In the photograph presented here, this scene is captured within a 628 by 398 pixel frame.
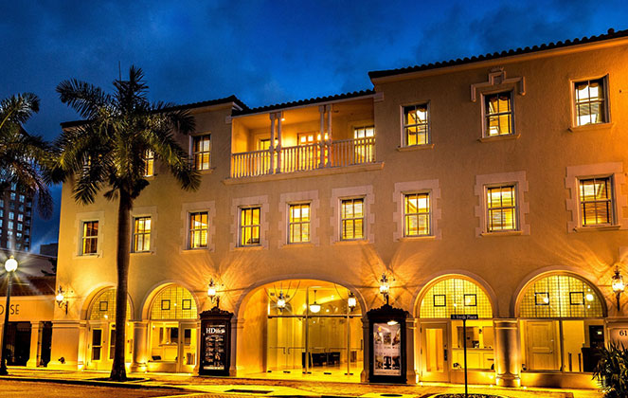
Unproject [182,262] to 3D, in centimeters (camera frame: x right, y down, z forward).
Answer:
(-525, 256, 2434)

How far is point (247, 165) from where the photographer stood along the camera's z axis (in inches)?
958

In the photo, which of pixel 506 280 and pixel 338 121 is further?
pixel 338 121

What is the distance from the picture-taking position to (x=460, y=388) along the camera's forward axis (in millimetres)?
18643

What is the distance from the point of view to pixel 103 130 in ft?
72.1

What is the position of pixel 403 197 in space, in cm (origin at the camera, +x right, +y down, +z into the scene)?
(315, -5, 2144)

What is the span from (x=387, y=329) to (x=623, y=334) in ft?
23.7

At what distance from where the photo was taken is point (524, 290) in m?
19.4

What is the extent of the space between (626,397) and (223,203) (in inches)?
617

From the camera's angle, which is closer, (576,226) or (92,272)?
(576,226)

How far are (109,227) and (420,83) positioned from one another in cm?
1418

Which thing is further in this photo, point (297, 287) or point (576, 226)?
point (297, 287)

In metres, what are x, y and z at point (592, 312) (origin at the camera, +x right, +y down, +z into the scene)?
(8.74, 3.55, 18.78)

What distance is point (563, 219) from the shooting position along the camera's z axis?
1920cm

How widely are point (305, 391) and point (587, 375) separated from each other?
344 inches

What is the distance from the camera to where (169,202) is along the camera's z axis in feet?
82.5

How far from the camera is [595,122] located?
19589 millimetres

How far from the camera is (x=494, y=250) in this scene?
19778 millimetres

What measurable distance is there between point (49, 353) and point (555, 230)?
21.6m

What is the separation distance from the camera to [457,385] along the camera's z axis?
19787mm

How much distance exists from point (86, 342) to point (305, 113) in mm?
13271
